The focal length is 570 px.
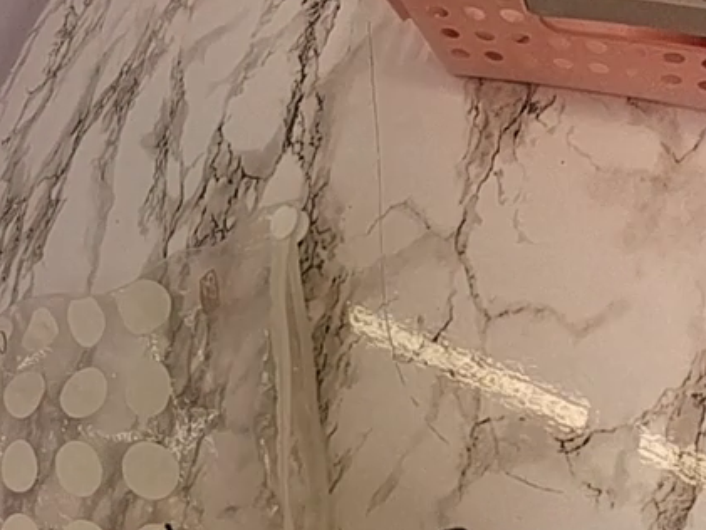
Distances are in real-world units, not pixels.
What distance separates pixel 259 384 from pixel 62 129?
27.9cm

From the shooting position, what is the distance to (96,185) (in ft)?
1.15

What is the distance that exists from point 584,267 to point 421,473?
101 mm

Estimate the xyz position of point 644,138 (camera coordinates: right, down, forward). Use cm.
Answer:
(11.9, -5.0, 20.6)

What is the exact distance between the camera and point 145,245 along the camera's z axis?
0.31 metres

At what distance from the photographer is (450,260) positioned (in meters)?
0.23

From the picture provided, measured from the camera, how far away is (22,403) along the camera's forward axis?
1.076ft

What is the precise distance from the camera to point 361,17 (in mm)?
286

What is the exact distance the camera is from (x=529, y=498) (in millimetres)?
191

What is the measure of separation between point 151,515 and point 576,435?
209mm

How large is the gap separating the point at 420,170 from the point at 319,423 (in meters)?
0.12

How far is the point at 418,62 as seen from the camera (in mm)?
262

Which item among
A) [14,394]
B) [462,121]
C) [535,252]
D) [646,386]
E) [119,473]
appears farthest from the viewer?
[14,394]

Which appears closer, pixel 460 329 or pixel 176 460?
pixel 460 329

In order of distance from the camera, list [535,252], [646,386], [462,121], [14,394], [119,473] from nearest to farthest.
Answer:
[646,386]
[535,252]
[462,121]
[119,473]
[14,394]

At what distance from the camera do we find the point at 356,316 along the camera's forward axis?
24.2cm

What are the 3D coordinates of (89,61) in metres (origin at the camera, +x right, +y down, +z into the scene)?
(-0.210, -0.165, 0.402)

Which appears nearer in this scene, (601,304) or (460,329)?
(601,304)

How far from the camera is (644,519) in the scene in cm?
17.0

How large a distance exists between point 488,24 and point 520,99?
1.97 inches

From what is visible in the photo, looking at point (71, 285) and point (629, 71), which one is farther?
point (71, 285)

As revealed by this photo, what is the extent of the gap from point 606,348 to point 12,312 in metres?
0.38

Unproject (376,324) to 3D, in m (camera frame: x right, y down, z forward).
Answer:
(0.010, 0.025, 0.237)
